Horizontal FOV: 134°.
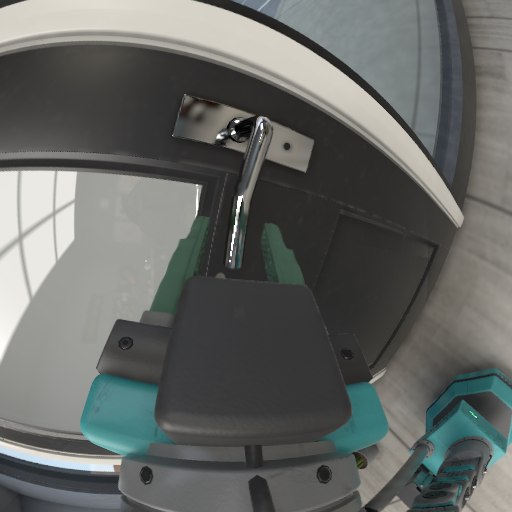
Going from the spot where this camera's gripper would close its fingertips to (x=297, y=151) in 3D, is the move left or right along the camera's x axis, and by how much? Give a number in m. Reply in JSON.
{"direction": "right", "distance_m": 0.060}

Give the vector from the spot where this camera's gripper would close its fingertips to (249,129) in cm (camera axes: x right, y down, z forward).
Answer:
(1.0, -7.8, -1.6)

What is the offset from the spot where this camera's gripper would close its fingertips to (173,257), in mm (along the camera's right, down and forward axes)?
(-27, 21, -59)

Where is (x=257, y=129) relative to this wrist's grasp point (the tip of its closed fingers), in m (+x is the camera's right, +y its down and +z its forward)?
(0.016, -0.068, -0.031)

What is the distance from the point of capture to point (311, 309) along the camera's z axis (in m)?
0.05

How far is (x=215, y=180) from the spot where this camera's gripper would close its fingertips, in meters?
0.07

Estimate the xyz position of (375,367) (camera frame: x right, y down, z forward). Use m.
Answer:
(0.532, 0.497, 0.789)

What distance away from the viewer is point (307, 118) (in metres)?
0.21

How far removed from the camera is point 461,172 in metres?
0.52

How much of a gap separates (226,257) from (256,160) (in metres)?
0.08

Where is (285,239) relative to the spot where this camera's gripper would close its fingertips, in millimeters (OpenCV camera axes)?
(51, 0, 99)

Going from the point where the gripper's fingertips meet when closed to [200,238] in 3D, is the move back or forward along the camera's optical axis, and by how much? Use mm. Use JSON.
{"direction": "back", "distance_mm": 37}

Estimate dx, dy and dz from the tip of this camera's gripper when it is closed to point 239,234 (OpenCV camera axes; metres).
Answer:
(0.003, 0.004, -0.004)

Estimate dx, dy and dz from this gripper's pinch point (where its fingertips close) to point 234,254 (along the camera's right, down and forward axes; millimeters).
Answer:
(-2, 19, 4)

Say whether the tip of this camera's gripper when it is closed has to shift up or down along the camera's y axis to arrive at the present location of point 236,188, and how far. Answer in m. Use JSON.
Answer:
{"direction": "up", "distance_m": 0.028}

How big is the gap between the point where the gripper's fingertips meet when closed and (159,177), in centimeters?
9.6

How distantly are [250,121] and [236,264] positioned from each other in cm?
11.3

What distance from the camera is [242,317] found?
0.135 feet

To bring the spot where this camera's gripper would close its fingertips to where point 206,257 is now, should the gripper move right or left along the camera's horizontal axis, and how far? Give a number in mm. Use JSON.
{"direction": "left", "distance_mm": 38}
